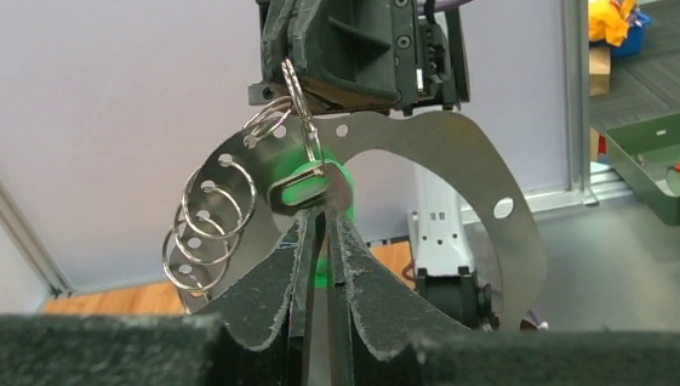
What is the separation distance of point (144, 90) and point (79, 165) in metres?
0.206

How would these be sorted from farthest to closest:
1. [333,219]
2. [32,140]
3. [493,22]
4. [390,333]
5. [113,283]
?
[113,283] > [32,140] > [493,22] > [333,219] > [390,333]

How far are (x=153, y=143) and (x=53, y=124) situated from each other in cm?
17.0

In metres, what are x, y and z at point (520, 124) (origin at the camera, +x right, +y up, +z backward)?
(0.291, 0.111, -0.848)

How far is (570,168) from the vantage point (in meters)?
0.889

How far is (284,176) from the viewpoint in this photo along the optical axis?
0.149 meters

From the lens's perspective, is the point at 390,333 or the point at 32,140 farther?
the point at 32,140

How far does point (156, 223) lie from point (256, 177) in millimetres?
897

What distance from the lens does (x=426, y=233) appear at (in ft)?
1.976

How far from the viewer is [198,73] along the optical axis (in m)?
0.811

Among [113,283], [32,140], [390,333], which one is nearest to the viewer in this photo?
[390,333]

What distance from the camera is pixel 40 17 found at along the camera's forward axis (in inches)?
29.99

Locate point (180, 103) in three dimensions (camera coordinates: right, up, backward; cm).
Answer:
(-26.2, 14.6, -84.1)

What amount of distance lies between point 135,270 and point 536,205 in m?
0.770

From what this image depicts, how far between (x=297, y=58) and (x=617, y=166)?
0.882 meters

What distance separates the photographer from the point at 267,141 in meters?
0.148

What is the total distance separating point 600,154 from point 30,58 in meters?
0.998

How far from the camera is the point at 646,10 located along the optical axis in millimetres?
3464

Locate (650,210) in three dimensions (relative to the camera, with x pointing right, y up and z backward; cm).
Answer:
(48.0, -2.7, -82.4)

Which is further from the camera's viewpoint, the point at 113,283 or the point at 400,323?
the point at 113,283

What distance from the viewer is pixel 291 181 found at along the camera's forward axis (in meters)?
0.148

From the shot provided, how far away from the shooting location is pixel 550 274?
0.770 meters
